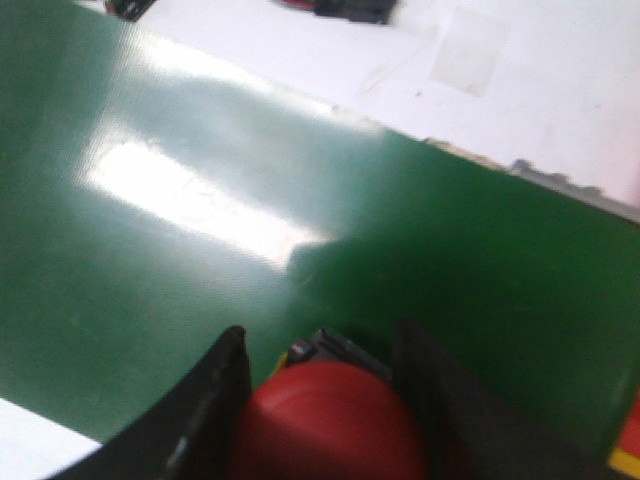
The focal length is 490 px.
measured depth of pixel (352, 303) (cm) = 18.2
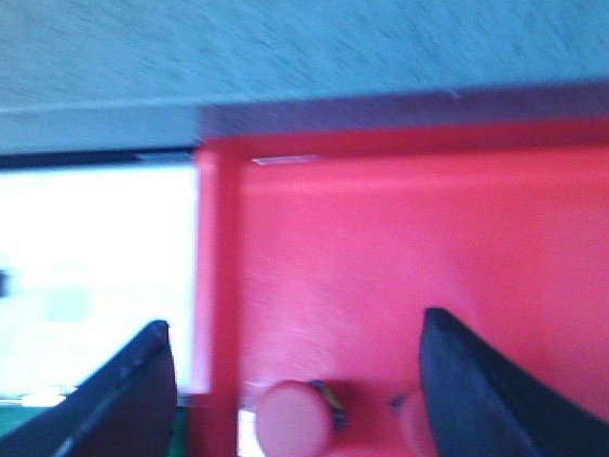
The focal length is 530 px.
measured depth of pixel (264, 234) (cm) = 34.8
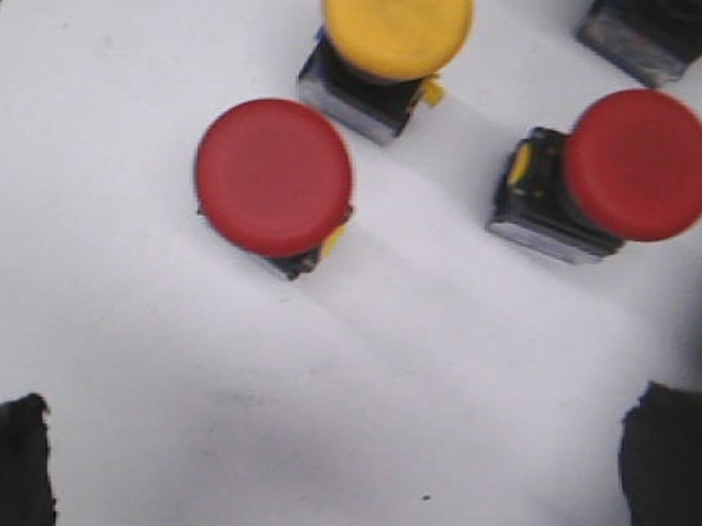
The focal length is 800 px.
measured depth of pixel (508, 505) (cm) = 26.0
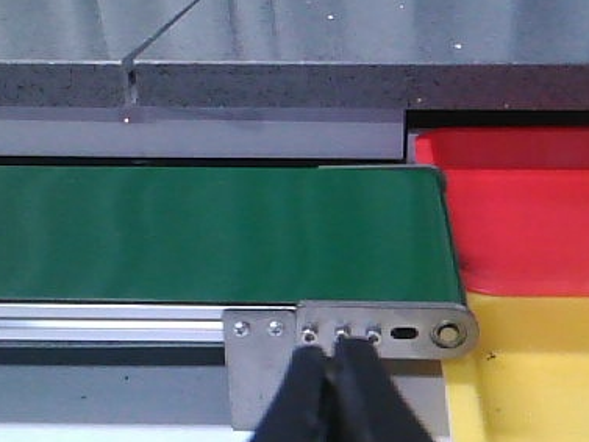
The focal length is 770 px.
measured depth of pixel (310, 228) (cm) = 40.9
